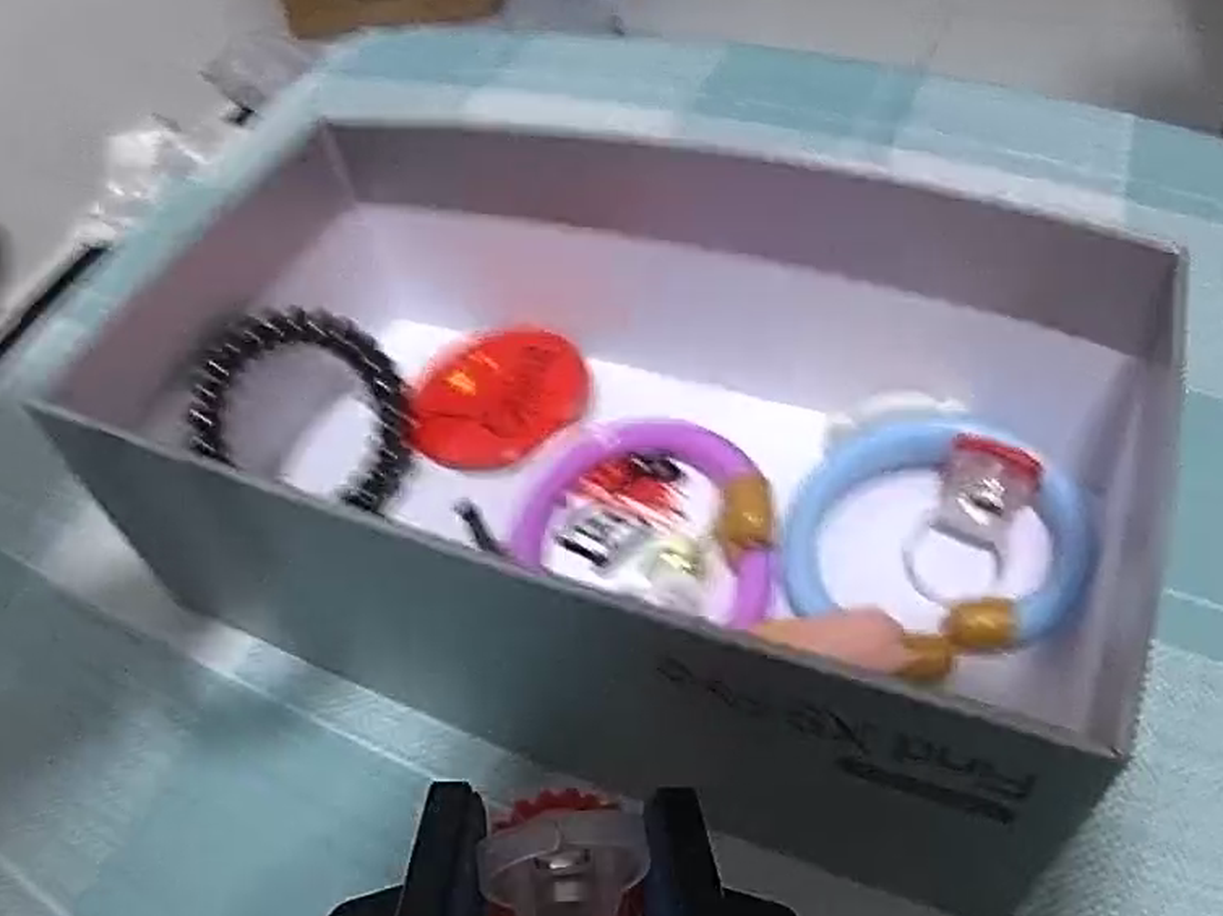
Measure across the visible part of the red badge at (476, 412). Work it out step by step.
Real span ≈ 4.2 cm
Opposite edges: (422, 453), (569, 342)
Span in pixels = √((569 − 422)² + (453 − 342)²) = 184 px
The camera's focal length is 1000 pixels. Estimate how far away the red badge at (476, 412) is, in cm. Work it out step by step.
Distance from the camera = focal length × real span ÷ span in pixels = 1000 × 4.2 ÷ 184 = 22.8 cm
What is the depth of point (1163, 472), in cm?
11.4
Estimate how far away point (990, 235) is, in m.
0.154
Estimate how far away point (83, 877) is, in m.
0.171
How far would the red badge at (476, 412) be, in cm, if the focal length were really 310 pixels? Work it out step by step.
Distance from the camera = focal length × real span ÷ span in pixels = 310 × 4.2 ÷ 184 = 7.1 cm
